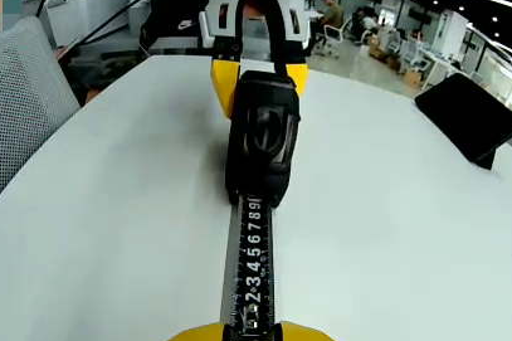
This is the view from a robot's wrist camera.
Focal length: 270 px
**Question:** Can you estimate how wide the tape measure at (253, 283) actually is, in cm?
**Answer:** Roughly 2.1 cm

**Question:** Estimate how far from the lens the tape measure at (253, 283) is. (in cm)
**Answer:** Roughly 14.2 cm

